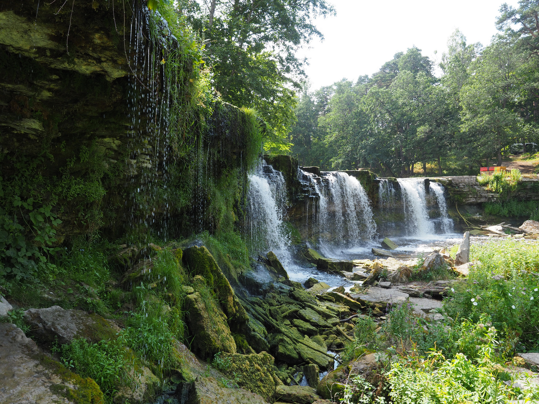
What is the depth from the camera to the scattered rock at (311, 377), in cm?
430.9
